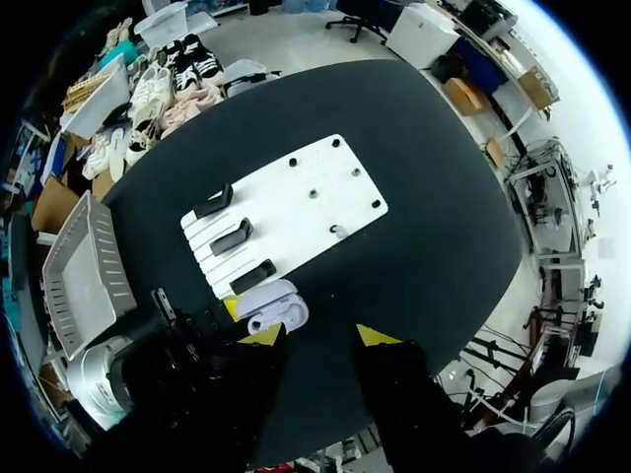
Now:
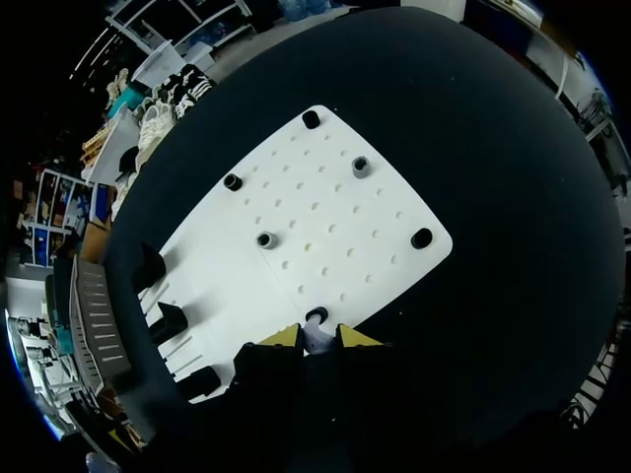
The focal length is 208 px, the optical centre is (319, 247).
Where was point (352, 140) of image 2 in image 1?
[353, 159]
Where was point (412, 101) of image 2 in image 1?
[382, 143]
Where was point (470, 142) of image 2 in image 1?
[404, 169]
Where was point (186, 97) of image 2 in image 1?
[191, 68]
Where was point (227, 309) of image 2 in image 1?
[282, 227]
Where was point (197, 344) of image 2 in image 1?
[252, 252]
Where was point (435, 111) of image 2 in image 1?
[391, 151]
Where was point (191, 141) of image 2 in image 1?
[246, 123]
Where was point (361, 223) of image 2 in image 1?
[353, 194]
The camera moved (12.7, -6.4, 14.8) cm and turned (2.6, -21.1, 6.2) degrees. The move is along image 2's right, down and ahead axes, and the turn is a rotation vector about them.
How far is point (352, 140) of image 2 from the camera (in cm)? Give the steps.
Same point in image 1: (353, 159)
Lens distortion: too large to triangulate
Depth ≈ 13.9 cm
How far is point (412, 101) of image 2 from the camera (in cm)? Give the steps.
Same point in image 1: (382, 143)
Lens distortion: too large to triangulate
Depth ≈ 13.8 cm
